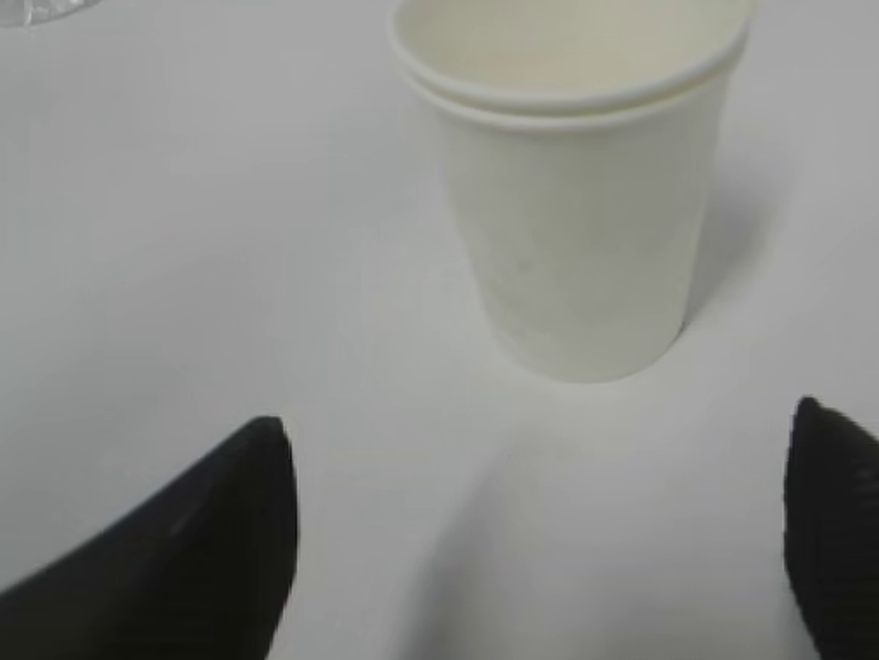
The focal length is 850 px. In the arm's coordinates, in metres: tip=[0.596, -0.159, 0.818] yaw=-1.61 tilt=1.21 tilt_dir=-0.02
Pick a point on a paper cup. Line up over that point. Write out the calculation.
Paper cup: at (575, 149)
Spot straight below the gripper: (558, 649)
Error right in the image: about 0.008 m
Error up in the image: about 0.065 m
Image right, in the arm's axes = (cos(yaw), sin(yaw)) = (cos(-1.61), sin(-1.61)) = (-0.039, -0.999)
Image up, in the arm's axes = (-sin(yaw), cos(yaw)) = (0.999, -0.039)
Move = error right * image right + error up * image up = 0.008 * (-0.039, -0.999) + 0.065 * (0.999, -0.039) = (0.065, -0.011) m
New position = tip + move = (0.596, -0.159) + (0.065, -0.011) = (0.661, -0.170) m
Length of the move = sqrt(0.065^2 + (-0.011)^2) = 0.066 m
Lined up before moving (within 0.02 m)? 0.066 >= 0.02, so no
